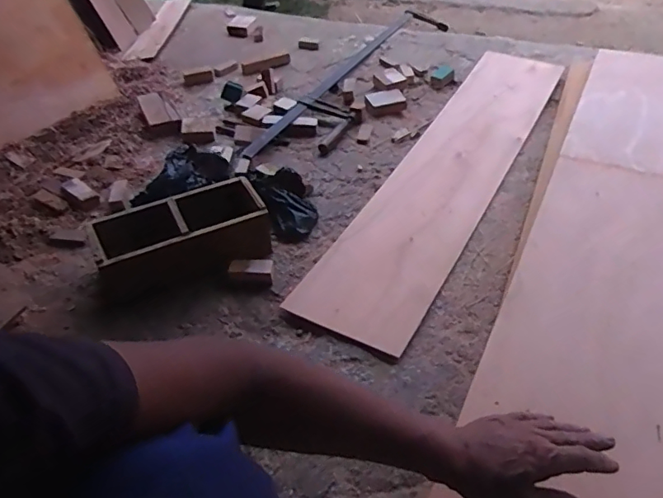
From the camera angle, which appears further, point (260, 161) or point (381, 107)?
point (381, 107)

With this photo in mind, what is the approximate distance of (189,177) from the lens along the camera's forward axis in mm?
1101

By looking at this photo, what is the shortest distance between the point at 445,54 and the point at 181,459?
1.550 m

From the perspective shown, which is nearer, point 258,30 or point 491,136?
point 491,136

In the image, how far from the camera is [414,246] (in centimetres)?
99.1

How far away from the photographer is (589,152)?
3.322ft

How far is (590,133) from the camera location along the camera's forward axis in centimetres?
105.5

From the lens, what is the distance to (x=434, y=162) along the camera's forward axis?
1.177 metres

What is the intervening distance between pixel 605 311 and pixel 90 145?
1.113m

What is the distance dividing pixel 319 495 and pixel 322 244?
476 mm

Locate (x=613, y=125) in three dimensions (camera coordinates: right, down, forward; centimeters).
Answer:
(58.4, -25.5, 107.7)

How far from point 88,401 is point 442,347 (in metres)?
0.630

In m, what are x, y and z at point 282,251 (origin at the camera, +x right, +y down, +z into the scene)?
(-0.094, 0.004, 1.002)

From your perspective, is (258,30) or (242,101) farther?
(258,30)

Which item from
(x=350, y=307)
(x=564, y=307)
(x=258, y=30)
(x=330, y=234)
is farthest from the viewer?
(x=258, y=30)

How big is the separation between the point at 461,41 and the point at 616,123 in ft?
2.448

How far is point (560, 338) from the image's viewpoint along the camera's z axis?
691mm

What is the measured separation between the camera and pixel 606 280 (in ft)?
2.516

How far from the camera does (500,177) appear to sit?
1.130 meters

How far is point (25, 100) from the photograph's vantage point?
126.2cm

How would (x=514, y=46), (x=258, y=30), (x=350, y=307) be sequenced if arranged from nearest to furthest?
(x=350, y=307) < (x=514, y=46) < (x=258, y=30)

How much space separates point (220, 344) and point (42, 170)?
39.93 inches

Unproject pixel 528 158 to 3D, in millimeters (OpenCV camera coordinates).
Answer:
(446, -204, 1177)
